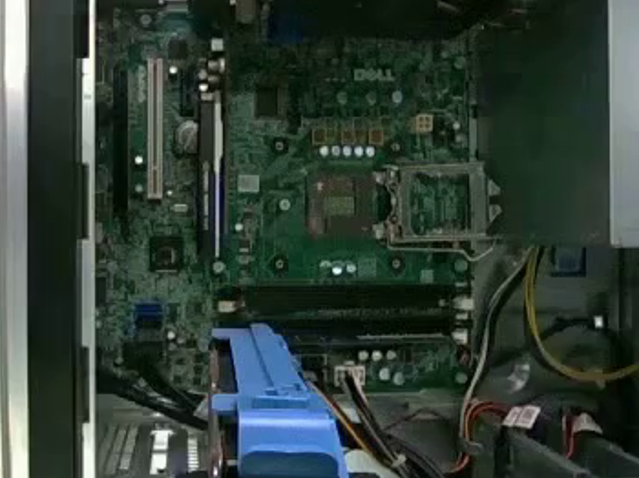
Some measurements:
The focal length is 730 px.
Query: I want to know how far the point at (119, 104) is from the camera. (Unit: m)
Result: approximately 0.440 m
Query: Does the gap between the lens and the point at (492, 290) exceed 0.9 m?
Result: no
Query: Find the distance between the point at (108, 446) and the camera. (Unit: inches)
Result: approximately 15.8 in
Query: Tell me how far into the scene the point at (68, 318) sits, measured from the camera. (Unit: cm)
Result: approximately 28.7 cm
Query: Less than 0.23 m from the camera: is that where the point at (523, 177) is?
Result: no
